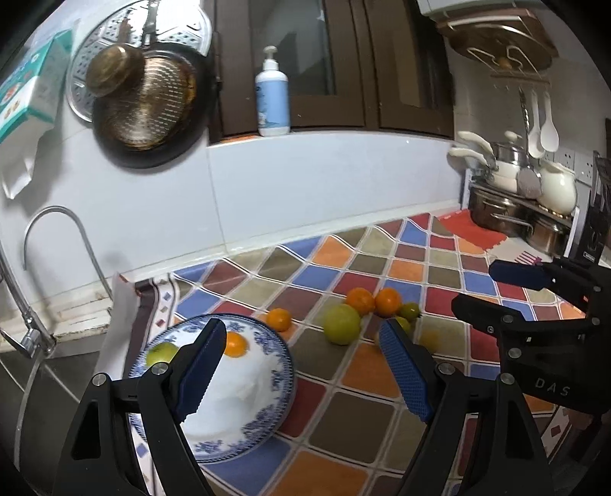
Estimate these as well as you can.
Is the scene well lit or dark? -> Well lit
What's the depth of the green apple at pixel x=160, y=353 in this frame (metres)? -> 0.223
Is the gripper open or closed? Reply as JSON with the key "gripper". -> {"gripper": "open"}
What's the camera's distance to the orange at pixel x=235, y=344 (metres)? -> 0.265
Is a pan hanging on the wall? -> Yes, a dark pan hangs on the wall.
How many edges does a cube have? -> 12 edges
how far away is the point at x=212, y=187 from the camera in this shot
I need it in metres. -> 0.383
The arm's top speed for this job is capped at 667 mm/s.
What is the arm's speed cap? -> 667 mm/s
